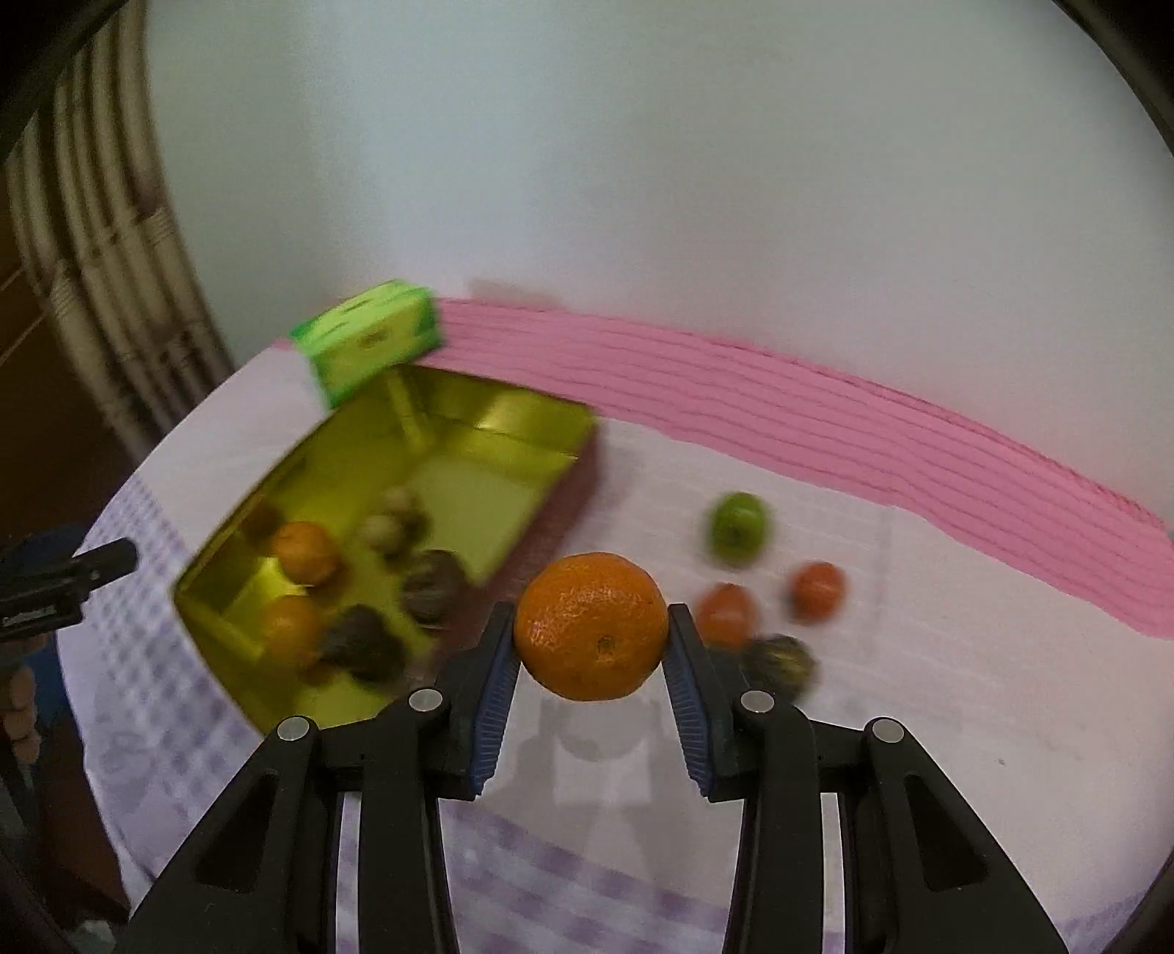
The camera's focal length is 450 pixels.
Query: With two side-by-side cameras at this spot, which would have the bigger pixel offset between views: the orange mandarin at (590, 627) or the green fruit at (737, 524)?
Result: the orange mandarin
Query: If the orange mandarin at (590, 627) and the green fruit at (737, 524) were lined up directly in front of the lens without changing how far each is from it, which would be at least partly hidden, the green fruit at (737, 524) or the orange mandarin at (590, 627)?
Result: the green fruit
